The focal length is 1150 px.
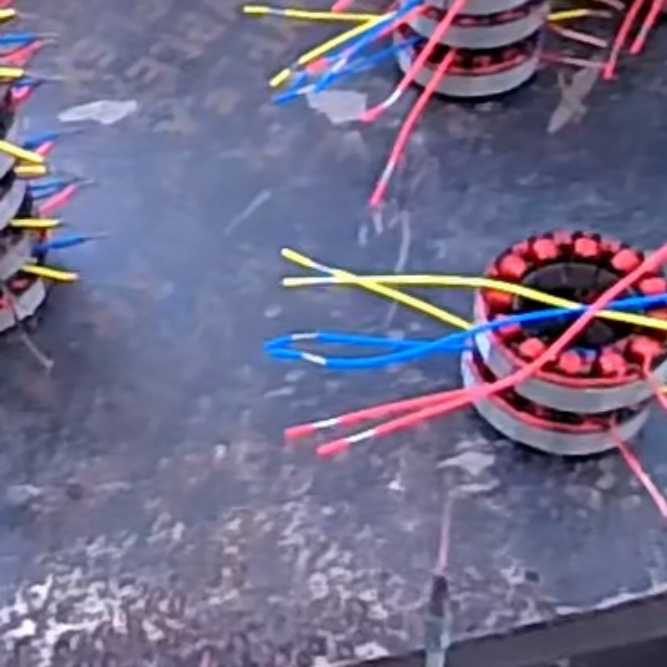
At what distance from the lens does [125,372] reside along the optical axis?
0.575 m

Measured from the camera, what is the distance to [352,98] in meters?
0.687

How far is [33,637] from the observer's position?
0.498m

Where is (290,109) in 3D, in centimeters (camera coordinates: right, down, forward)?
(-2.5, -13.4, 68.4)

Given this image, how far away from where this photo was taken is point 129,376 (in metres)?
0.574

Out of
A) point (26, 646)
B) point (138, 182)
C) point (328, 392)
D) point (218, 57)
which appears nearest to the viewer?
point (26, 646)

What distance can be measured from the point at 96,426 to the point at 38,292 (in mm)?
83

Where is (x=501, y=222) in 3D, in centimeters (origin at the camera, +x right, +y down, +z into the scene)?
(9.0, -6.1, 63.7)

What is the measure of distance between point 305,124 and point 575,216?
0.163m

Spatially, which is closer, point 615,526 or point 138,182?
point 615,526

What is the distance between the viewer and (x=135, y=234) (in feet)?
2.056

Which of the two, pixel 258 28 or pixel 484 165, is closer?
pixel 484 165

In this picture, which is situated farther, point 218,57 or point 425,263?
point 218,57

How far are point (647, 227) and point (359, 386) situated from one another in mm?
183

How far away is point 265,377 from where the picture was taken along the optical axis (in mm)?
574

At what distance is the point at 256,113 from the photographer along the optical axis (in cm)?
68.4

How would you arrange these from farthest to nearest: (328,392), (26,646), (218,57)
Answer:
(218,57), (328,392), (26,646)

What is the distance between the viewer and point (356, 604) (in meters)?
0.511

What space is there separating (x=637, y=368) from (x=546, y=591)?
0.332 feet

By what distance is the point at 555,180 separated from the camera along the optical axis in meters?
0.654

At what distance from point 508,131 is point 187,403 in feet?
0.832

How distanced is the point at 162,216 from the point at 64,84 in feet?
0.412

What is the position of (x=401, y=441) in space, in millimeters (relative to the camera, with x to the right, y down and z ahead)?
(31, 49, 553)
